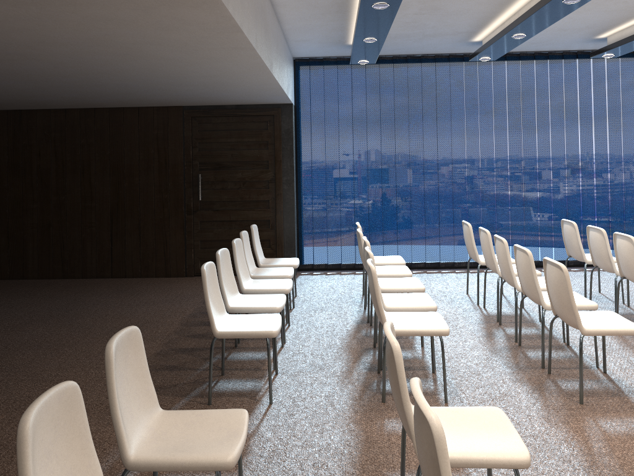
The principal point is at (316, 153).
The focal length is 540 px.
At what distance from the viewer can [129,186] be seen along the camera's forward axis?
25.6 ft

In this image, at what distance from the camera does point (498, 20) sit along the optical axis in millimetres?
6054

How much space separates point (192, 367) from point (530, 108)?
19.5ft

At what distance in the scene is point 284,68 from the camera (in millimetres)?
6510

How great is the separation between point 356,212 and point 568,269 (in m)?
3.13

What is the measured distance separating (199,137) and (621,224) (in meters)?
6.24

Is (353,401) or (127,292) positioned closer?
(353,401)

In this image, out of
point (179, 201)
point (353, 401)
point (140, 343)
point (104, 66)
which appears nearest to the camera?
point (140, 343)

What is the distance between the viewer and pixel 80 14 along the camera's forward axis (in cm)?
303

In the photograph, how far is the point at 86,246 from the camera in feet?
25.7

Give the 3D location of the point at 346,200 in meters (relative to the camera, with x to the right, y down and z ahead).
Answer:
(0.43, 0.68, 7.96)

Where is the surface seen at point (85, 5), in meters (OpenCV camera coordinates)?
(-1.22, -0.78, 2.87)

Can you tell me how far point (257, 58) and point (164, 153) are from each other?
12.7ft

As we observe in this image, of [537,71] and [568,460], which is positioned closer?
[568,460]

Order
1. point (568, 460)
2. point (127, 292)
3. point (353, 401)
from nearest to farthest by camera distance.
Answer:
1. point (568, 460)
2. point (353, 401)
3. point (127, 292)

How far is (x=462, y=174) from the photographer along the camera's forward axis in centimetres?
793

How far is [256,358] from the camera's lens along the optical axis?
449cm

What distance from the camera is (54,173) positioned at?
785cm

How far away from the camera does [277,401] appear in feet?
12.0

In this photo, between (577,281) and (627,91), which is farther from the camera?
(627,91)

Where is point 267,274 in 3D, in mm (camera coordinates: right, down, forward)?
(-521, 1254, 5668)

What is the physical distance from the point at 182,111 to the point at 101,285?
8.62ft

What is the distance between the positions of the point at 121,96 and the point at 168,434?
4999mm
